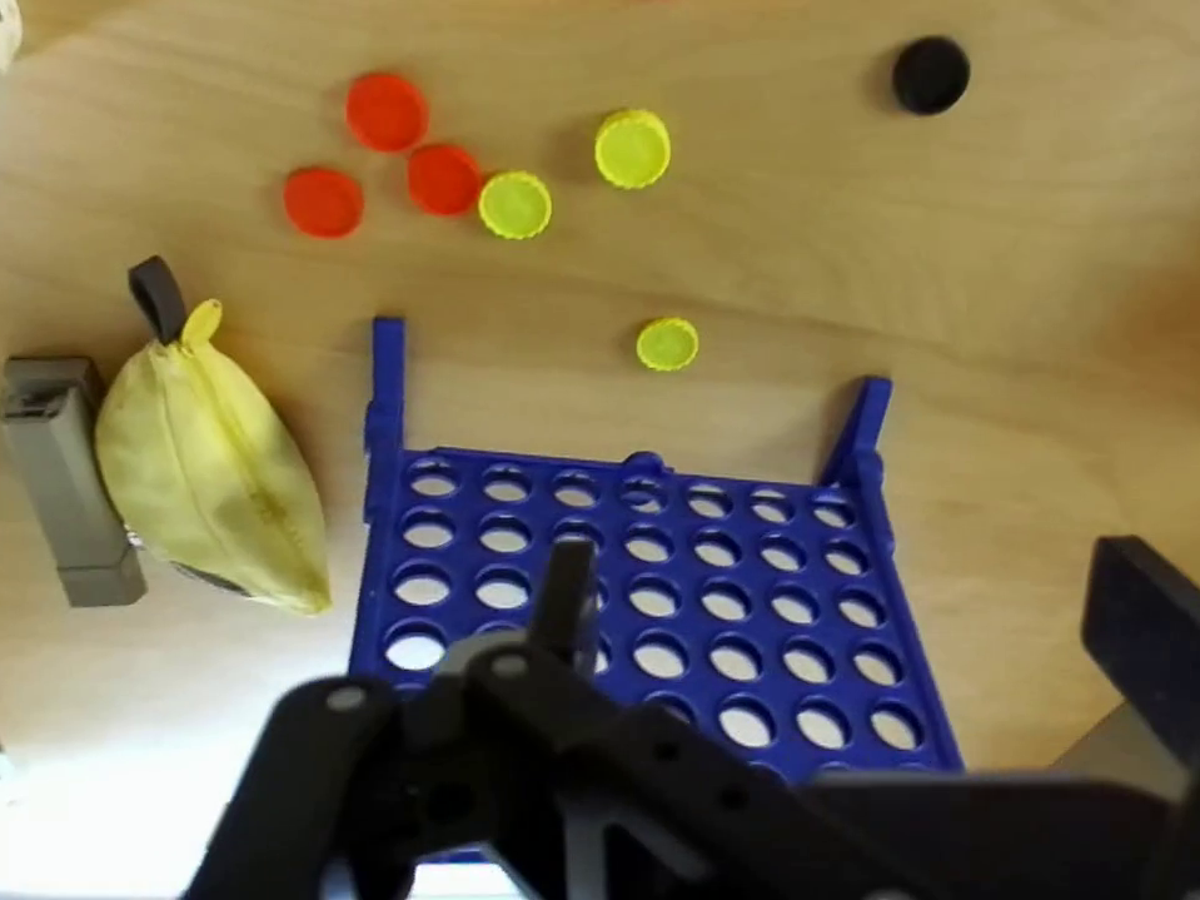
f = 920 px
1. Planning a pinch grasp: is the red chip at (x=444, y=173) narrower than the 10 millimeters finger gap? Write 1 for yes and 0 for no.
0
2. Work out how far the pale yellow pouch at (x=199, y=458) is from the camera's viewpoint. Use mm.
451 millimeters
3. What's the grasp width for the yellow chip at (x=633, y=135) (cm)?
3.2 centimeters
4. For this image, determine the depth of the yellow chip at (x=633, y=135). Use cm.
39.3 centimeters
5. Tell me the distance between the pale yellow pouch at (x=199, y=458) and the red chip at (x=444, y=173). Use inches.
7.5 inches
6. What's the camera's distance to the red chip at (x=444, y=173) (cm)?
40.1 centimeters
